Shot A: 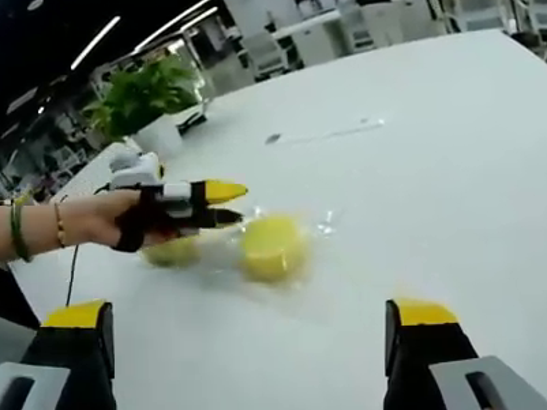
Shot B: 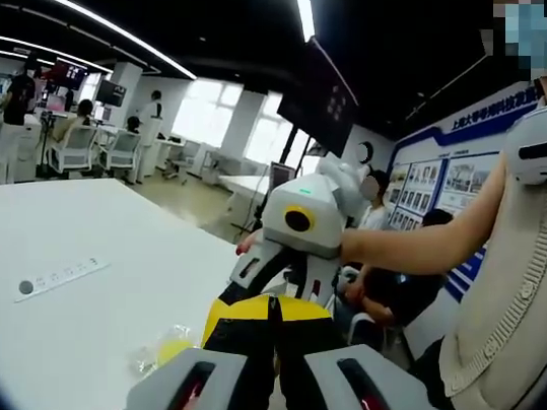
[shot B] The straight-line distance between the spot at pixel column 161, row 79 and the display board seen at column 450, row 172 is 703.5 centimeters.
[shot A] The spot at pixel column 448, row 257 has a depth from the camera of 24.8 centimeters.
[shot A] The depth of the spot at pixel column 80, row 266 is 56.2 centimeters.
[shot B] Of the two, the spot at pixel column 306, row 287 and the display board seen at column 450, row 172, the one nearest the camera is the spot at pixel column 306, row 287.
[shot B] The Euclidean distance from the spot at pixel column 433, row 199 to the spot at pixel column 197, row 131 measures 517.4 centimeters.
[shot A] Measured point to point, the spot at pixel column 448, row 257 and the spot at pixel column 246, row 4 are 594.3 centimeters apart.
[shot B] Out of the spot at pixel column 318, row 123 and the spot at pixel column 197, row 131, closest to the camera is the spot at pixel column 318, row 123.
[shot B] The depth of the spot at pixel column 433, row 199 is 198.2 centimeters.
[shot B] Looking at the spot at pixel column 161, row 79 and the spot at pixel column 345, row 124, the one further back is the spot at pixel column 161, row 79.
